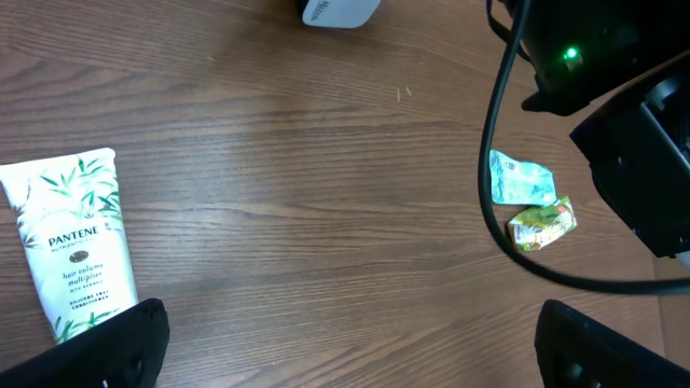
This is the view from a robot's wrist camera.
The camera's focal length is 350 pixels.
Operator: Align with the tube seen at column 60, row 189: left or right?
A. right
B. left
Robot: B
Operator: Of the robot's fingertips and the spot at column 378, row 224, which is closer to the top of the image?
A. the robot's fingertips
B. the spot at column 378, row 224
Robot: B
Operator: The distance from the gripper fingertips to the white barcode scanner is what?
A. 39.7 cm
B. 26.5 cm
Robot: A
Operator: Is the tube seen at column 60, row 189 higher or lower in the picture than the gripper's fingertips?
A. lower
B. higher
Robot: B
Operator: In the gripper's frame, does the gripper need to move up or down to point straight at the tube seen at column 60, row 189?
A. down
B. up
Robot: A
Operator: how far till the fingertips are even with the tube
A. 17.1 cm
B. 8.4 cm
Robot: A
